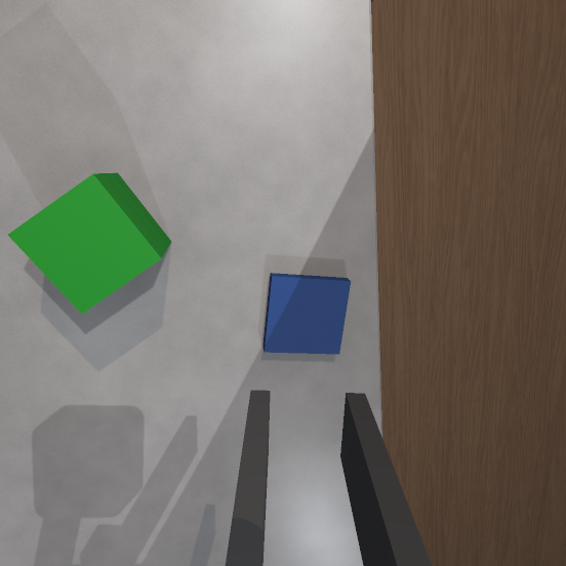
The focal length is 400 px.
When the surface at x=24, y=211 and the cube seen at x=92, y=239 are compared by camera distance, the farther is the surface at x=24, y=211.
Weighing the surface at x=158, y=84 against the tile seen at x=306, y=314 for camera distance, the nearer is the surface at x=158, y=84.
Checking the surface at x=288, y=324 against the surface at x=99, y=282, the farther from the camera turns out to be the surface at x=288, y=324.
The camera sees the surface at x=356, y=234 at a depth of 0.250 meters.
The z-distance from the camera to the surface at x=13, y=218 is 0.216 meters.
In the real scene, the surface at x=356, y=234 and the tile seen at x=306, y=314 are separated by 0.060 meters, point to point.
